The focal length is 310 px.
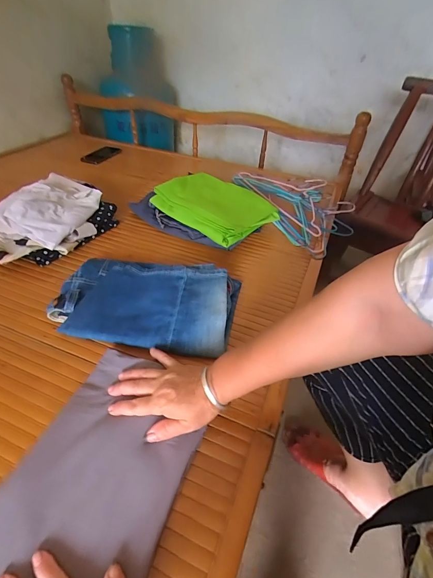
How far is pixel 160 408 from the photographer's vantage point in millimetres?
376

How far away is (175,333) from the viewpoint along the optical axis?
491 millimetres

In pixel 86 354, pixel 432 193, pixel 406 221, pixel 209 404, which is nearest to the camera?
pixel 209 404

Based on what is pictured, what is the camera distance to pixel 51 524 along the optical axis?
1.030 feet

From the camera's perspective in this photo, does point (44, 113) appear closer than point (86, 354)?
No

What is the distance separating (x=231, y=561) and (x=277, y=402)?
7.47 inches

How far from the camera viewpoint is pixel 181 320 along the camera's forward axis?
0.503 meters

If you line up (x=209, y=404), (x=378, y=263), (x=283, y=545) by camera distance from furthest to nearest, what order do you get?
1. (x=283, y=545)
2. (x=209, y=404)
3. (x=378, y=263)

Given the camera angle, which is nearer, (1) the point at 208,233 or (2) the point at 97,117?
(1) the point at 208,233

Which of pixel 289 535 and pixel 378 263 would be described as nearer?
pixel 378 263

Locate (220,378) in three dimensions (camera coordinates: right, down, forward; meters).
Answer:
(0.005, 0.108, 0.370)

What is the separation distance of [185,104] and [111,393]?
1.791m

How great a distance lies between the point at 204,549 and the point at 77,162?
3.698ft

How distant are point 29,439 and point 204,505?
233 mm

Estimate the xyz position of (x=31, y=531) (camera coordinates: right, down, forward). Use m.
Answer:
(-0.186, 0.244, 0.308)

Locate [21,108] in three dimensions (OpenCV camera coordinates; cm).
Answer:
(-72.3, -67.0, 114.9)

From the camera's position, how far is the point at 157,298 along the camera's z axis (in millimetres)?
544

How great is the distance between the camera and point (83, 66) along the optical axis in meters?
1.263

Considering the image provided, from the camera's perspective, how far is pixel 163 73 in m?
1.465

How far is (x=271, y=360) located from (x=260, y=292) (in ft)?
0.939

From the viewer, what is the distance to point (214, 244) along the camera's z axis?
70.9 cm

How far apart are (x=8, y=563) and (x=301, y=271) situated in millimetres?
630

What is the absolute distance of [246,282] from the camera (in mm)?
635
